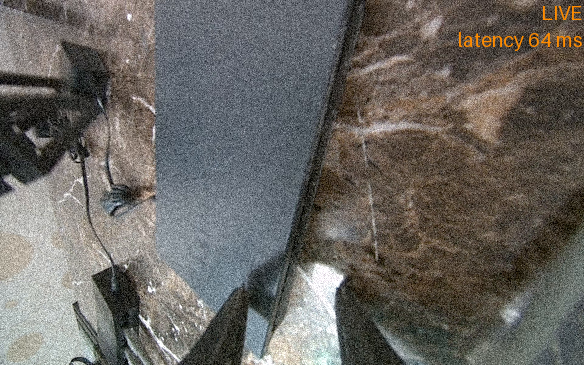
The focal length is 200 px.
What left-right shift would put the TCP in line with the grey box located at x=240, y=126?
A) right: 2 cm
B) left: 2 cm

B) left: 2 cm

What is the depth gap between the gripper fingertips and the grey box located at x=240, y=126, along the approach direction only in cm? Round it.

3 cm

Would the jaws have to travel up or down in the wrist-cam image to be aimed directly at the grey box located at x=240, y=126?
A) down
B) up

B) up

